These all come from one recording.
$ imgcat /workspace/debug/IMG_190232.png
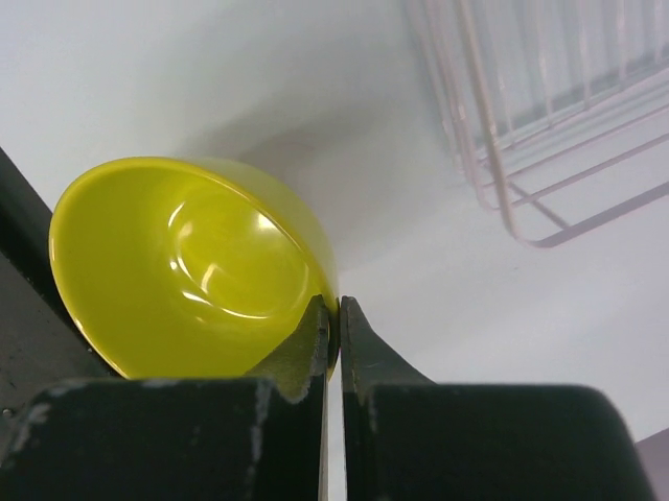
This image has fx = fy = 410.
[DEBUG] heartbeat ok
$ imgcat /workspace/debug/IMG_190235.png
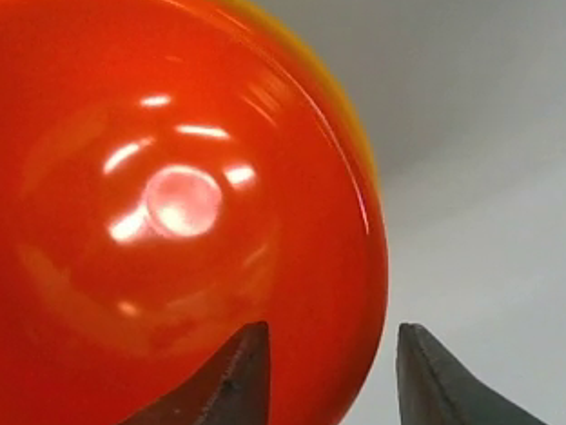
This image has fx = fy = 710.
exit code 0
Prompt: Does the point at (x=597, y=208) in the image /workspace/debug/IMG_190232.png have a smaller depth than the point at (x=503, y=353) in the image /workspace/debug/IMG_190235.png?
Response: No

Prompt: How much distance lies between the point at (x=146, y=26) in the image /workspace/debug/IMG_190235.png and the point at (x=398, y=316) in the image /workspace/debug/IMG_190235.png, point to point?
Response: Around 12.4 cm

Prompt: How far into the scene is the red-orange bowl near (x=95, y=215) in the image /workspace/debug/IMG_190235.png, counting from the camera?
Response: Around 19.1 cm

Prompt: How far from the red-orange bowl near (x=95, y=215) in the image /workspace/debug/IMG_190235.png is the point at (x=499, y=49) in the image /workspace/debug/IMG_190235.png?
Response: Around 11.8 cm

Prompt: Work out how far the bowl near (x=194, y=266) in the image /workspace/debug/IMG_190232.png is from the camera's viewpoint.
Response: Around 19.0 cm

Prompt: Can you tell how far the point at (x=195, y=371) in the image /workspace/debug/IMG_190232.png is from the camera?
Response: Around 18.0 cm

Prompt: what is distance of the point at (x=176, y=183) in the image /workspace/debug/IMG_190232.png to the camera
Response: Around 17.1 cm

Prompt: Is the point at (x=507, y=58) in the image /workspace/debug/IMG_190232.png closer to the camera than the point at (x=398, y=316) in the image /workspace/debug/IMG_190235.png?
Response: No

